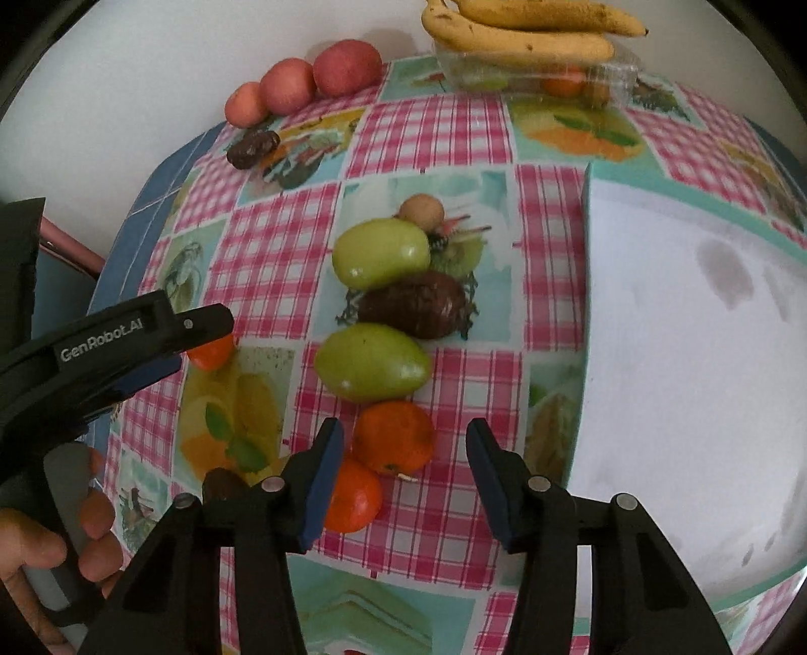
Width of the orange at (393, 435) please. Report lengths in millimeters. 34 mm.
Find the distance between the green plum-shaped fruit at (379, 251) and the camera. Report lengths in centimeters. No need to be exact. 15 cm.
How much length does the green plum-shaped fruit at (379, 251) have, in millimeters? 50 mm.
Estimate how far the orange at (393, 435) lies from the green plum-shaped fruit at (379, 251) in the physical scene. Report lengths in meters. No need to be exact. 0.09 m.
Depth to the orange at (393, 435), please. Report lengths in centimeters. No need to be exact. 12 cm.
